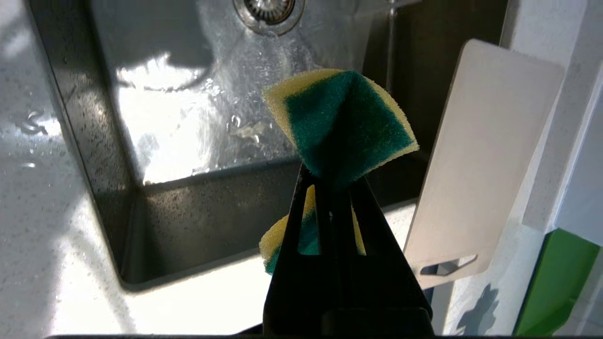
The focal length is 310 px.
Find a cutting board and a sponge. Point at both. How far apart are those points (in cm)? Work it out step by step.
Cutting board: pixel (505, 83), depth ≈ 40.9 cm
Sponge: pixel (340, 118), depth ≈ 9.9 cm
Offset across the image ≈ 28.3 cm
Depth offset = 40.9 - 9.9 = 31.0 cm
Straight-line distance = √(offset across the image² + depth offset²) = √(28.3² + 31.0²) = 42.0 cm
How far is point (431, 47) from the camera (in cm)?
49.6
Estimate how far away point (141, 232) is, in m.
0.367
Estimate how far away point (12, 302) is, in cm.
24.1
